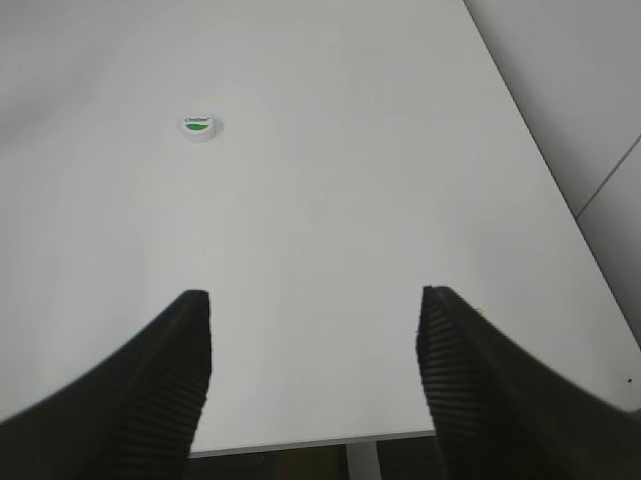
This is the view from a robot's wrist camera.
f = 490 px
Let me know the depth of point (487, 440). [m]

About 0.081 meters

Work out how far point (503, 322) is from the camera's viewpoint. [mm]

About 372 millimeters

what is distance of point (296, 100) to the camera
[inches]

About 20.3 inches

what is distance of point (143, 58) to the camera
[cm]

About 52.8 centimeters

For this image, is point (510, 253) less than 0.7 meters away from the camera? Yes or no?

Yes

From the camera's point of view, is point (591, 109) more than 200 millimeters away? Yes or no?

Yes

